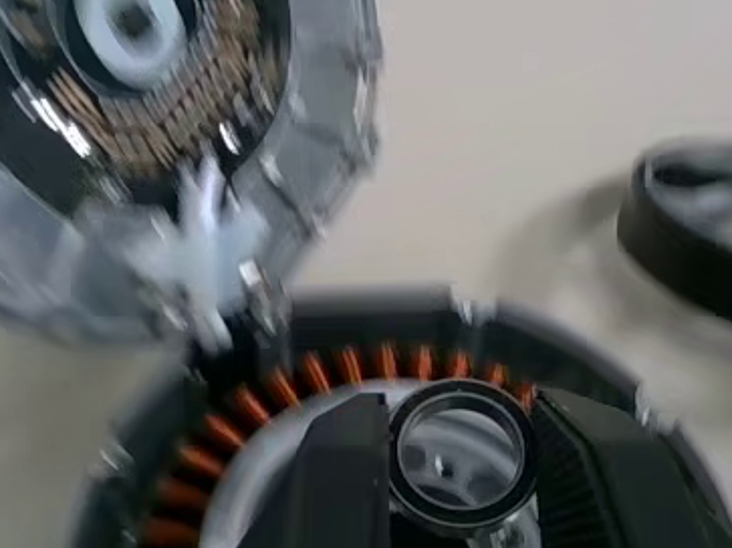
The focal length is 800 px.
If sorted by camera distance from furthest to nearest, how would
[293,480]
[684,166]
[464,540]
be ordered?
[684,166], [464,540], [293,480]

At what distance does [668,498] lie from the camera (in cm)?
6.8

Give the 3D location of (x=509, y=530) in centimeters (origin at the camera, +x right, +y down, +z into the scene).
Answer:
(2.0, 3.6, 10.8)

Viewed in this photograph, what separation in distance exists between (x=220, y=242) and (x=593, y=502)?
74 mm

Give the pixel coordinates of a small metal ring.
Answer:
(458, 454)

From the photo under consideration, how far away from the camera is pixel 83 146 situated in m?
0.114

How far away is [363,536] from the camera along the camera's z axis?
0.064 meters

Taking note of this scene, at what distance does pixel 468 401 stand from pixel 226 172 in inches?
2.12

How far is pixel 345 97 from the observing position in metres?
0.141

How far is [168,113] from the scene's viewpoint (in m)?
0.123

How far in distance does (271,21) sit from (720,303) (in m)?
0.095

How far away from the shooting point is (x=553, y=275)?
187 mm

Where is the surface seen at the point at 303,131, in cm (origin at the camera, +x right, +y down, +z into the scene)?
(-1.0, -2.3, 13.6)

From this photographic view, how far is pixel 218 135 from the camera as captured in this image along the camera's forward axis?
0.127 metres

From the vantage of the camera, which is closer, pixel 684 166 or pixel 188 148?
pixel 188 148

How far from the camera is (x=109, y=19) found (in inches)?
4.59

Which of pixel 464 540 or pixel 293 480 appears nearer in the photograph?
pixel 293 480

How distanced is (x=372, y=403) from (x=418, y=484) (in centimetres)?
1.2
